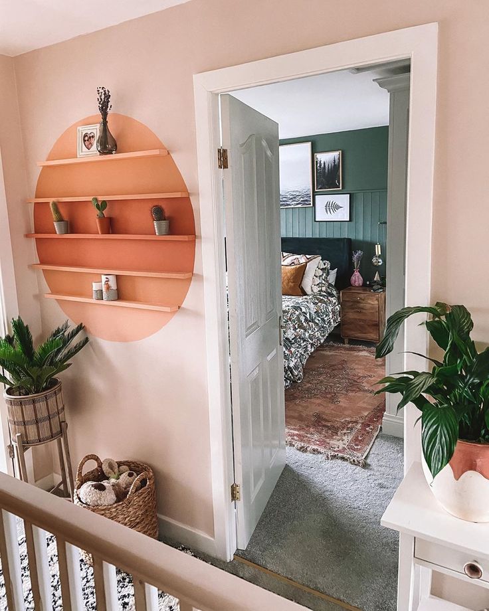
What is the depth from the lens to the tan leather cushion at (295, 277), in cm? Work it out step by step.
Edges: (294, 265), (294, 296)
Physical span across the view ≈ 34.6 cm
Span in the image = 296 - 265 = 31 px
Focal length ≈ 490 px
Depth = focal length * physical span / span in the image = 490 * 34.6 / 31 = 546.9 cm
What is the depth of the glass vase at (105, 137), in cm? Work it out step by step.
Edges: (103, 119), (107, 154)
Physical span across the view ≈ 15.8 cm
Span in the image = sqrt((107 - 103)^2 + (154 - 119)^2) = 35 px
Depth = focal length * physical span / span in the image = 490 * 15.8 / 35 = 221.2 cm
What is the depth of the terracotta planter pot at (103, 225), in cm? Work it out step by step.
Edges: (103, 216), (103, 234)
Physical span across the view ≈ 8.6 cm
Span in the image = 234 - 216 = 18 px
Depth = focal length * physical span / span in the image = 490 * 8.6 / 18 = 234.1 cm
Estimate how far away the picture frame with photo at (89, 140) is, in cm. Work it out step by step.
Edges: (88, 124), (88, 156)
Physical span across the view ≈ 14.7 cm
Span in the image = 156 - 124 = 32 px
Depth = focal length * physical span / span in the image = 490 * 14.7 / 32 = 225.1 cm
